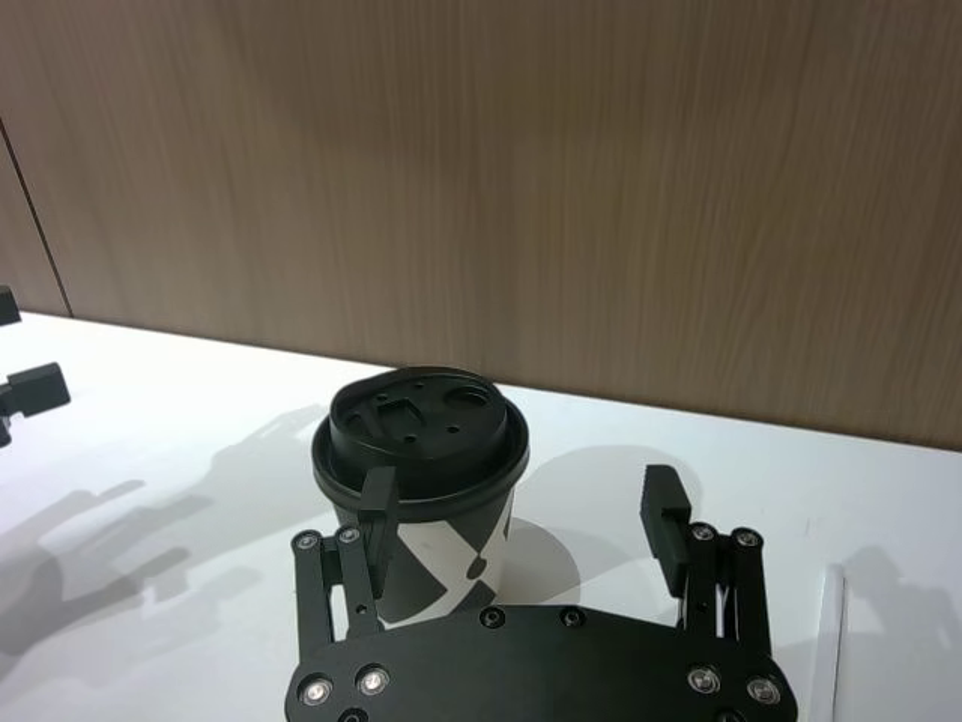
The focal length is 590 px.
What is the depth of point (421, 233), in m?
0.440
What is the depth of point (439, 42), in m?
0.372
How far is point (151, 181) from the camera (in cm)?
49.7
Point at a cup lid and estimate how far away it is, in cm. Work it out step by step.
Location: (439, 424)
Endpoints: (313, 444), (526, 444)
Size in pixels = 526 - 313 = 213 px
Actual size ~ 8.7 cm
Distance = focal length * actual size / size in pixels = 590 * 8.7 / 213 = 24.1 cm
